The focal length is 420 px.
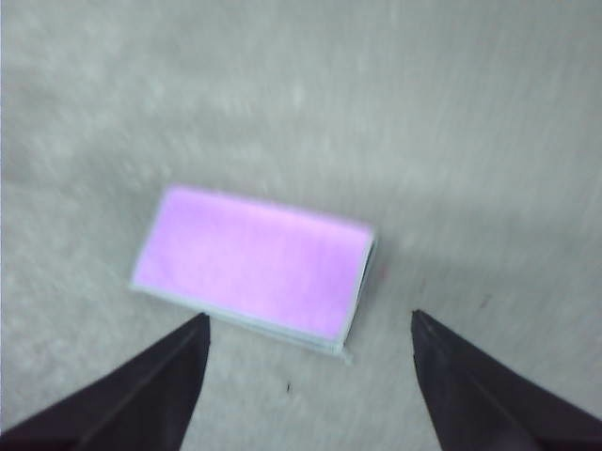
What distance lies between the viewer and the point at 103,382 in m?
0.084

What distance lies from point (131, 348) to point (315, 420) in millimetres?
191

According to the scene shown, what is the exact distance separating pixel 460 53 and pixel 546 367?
33.5 centimetres

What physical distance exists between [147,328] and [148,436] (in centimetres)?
36.1

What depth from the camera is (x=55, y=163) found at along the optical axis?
528 millimetres

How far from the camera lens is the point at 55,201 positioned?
1.653ft

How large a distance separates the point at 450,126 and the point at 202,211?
0.270 meters

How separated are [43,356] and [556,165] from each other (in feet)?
1.750

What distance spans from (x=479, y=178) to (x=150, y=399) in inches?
15.34

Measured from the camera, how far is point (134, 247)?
45.8cm

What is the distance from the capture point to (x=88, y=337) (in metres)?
0.426

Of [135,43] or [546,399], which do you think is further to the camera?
[135,43]

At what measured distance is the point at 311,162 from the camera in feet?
1.502

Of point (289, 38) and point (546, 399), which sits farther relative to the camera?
point (289, 38)

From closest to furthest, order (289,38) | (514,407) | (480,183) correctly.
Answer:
(514,407)
(480,183)
(289,38)

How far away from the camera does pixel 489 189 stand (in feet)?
1.334

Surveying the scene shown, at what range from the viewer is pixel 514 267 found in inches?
14.75

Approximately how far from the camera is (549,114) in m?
0.425

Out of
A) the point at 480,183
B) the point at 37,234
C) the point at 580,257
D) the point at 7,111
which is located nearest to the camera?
the point at 580,257

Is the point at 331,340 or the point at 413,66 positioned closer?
the point at 331,340

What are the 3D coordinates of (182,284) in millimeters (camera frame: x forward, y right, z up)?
(416, -124, -59)

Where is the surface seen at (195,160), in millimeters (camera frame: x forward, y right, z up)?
(488, -131, 74)

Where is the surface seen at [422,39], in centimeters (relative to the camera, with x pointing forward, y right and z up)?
(49.4, 13.1, 21.3)
